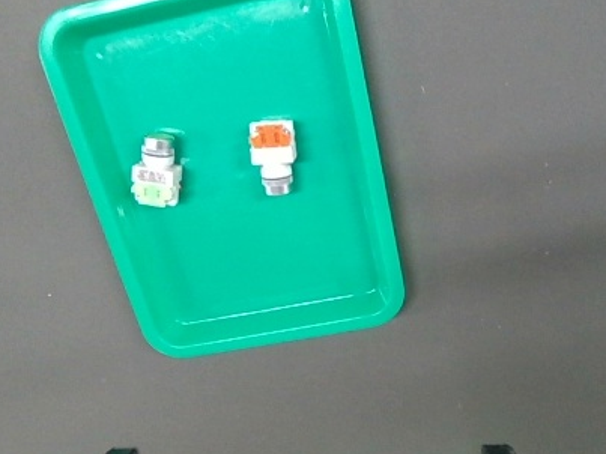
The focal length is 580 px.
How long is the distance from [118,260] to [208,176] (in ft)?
0.385

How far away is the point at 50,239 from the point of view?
0.599m

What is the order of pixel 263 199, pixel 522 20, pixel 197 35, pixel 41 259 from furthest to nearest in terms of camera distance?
pixel 41 259 → pixel 263 199 → pixel 197 35 → pixel 522 20

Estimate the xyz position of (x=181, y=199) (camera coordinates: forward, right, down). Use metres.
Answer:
(0.568, -0.115, -0.026)

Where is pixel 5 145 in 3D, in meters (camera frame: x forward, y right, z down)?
(0.573, -0.278, -0.076)

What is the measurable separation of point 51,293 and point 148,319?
0.113m

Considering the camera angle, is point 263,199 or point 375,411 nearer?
point 263,199

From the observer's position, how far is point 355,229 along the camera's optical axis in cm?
55.6

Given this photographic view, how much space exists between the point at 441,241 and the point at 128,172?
303mm

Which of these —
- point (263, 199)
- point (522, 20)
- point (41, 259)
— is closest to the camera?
point (522, 20)

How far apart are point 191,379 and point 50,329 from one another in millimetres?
157

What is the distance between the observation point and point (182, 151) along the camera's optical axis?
0.553 m

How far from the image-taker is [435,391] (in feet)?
1.982

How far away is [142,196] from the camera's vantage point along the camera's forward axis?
539 mm

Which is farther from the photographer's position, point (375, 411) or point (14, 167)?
point (375, 411)

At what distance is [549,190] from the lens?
0.525 meters

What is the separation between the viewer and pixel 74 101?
526 mm

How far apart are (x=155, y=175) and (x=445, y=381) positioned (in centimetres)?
35.6

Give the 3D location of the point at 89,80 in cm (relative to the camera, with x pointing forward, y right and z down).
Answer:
(54.0, -18.8, -12.9)

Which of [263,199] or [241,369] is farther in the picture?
[241,369]

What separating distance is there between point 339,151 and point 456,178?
0.111 m

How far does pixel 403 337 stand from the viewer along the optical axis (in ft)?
1.931

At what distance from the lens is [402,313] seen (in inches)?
22.84
